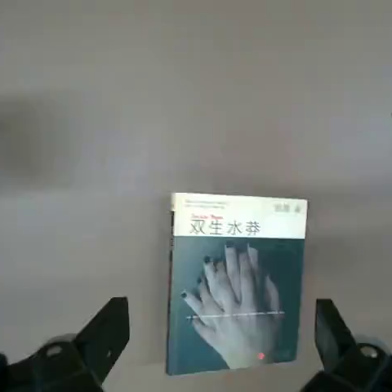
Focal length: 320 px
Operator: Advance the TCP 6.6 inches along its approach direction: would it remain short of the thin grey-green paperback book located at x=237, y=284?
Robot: yes
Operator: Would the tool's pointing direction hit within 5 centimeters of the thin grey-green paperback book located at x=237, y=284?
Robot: no
